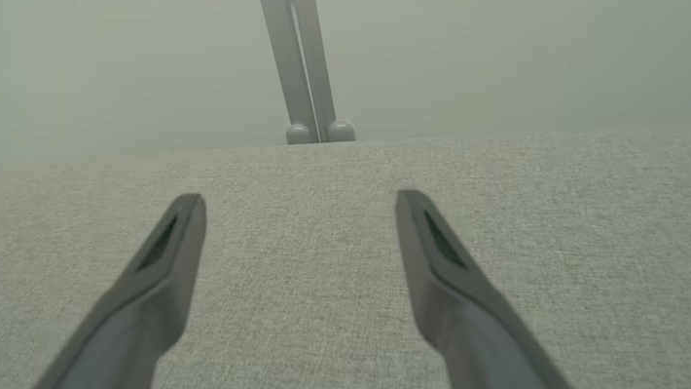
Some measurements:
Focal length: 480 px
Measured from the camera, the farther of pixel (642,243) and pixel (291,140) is pixel (291,140).
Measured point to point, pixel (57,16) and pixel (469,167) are 70.6 cm apart.
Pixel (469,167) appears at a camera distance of 34.1 cm.
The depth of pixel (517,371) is 7.2 cm.
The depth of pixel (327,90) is 70.6 cm.
